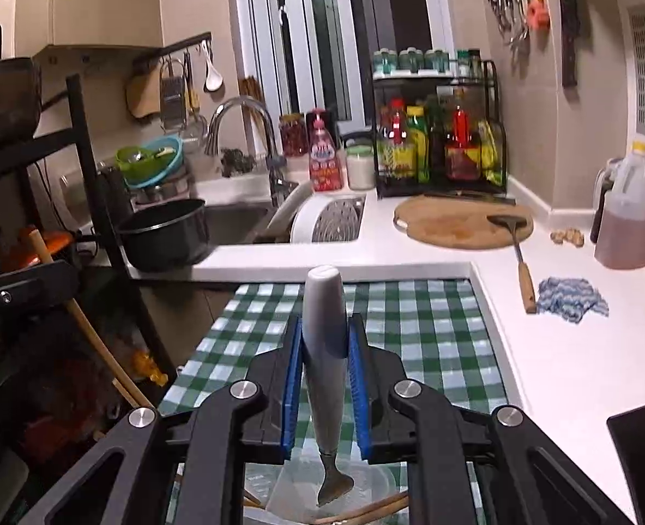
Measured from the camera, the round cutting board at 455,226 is 70 cm away.
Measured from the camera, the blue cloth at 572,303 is 40 cm away.
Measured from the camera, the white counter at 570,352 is 35 cm away.
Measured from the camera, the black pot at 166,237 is 65 cm away.
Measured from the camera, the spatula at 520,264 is 51 cm away.
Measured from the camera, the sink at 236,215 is 107 cm away.
